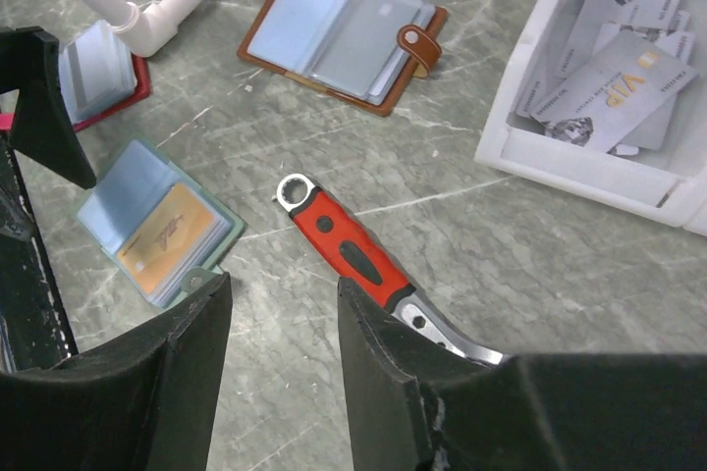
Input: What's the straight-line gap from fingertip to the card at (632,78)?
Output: Approximately 29.1 cm
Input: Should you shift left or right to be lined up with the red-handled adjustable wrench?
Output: Right
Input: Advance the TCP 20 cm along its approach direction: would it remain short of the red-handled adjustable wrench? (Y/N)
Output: N
